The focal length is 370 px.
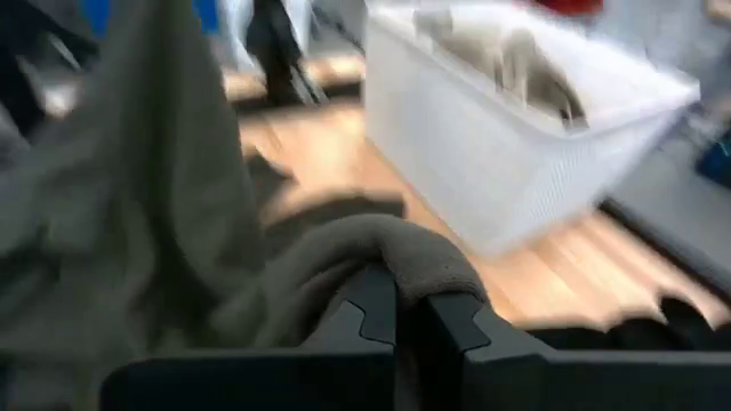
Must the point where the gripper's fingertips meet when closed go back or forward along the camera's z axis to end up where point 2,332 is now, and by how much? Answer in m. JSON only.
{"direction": "forward", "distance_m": 0.175}

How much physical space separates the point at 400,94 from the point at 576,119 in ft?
0.822

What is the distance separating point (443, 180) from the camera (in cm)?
50.9

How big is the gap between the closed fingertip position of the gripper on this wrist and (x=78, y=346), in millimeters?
316

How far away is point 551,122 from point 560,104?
203 millimetres

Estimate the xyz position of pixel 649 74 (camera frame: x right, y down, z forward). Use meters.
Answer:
(0.382, -0.180, 0.494)

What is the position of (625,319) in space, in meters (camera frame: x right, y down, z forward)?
(0.314, 0.135, 0.444)

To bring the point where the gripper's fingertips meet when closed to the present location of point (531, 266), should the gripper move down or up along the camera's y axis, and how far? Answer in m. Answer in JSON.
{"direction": "down", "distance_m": 0.062}

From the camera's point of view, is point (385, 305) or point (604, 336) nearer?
point (385, 305)

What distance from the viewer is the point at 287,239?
0.466 metres

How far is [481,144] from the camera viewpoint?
1.386 ft

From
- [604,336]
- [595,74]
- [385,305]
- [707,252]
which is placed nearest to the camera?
[385,305]

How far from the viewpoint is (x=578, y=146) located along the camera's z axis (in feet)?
1.234

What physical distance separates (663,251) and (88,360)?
719 millimetres

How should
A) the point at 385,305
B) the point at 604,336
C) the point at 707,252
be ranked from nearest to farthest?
the point at 385,305
the point at 604,336
the point at 707,252

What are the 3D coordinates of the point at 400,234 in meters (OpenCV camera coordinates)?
(0.009, 0.007, 0.095)

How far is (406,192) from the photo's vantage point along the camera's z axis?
582 millimetres

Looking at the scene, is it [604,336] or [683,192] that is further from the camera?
[683,192]

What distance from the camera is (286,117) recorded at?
0.697m

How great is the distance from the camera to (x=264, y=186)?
0.544 m

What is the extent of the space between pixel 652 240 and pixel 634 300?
14.0 centimetres

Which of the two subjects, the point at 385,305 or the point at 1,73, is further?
the point at 1,73

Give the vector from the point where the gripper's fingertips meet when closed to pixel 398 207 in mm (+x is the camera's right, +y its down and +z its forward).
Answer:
(36, -19, 438)

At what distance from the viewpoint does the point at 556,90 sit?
0.515 m

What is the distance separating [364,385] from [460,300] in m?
0.045

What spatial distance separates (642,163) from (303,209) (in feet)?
7.878

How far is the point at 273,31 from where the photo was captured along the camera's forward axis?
59.0 centimetres
